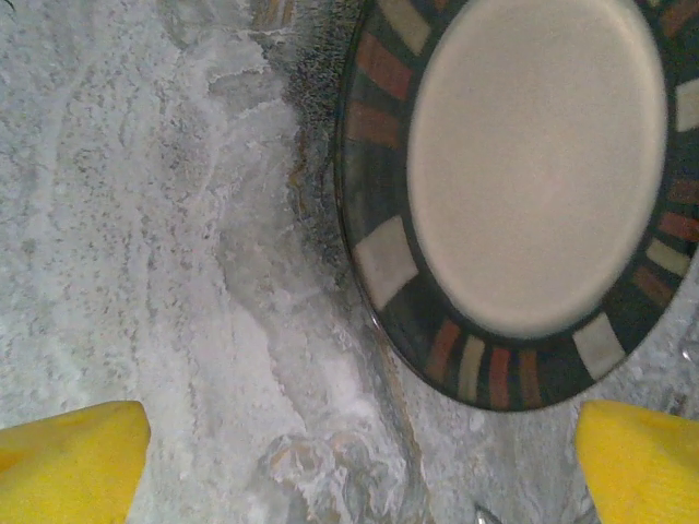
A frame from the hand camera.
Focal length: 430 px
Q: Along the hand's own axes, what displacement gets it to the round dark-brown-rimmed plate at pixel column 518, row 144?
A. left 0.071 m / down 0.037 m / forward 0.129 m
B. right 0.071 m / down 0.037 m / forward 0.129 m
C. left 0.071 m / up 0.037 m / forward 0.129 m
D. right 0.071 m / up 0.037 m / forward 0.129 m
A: D
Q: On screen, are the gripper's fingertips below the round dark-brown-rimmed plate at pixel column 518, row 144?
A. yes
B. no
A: A
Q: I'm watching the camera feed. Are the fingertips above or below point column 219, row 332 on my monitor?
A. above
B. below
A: B
